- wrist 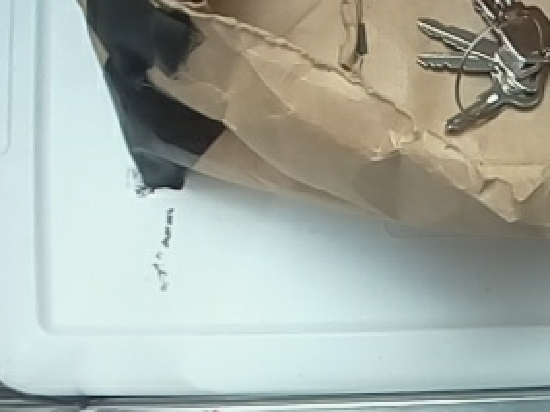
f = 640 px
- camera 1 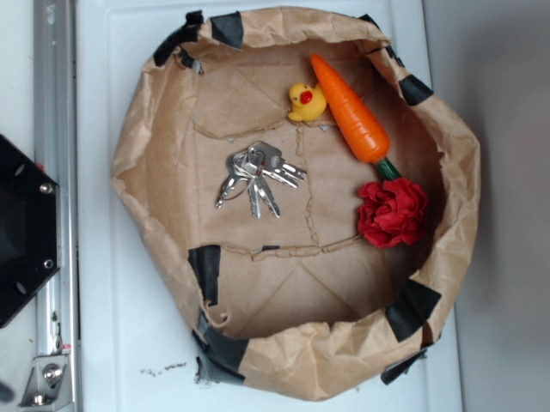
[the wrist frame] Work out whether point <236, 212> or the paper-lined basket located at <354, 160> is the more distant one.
point <236, 212>
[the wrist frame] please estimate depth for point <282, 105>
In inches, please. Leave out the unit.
6.5
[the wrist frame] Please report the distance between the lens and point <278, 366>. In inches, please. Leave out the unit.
10.9
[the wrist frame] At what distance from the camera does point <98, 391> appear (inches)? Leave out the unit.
11.3
